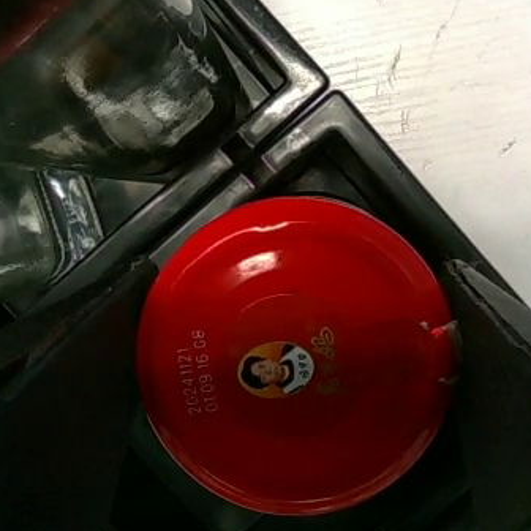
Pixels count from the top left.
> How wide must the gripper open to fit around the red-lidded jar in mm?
~62 millimeters.
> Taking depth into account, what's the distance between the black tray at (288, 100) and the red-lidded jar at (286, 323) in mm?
~85 millimeters.
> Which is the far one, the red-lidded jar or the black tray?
The black tray.
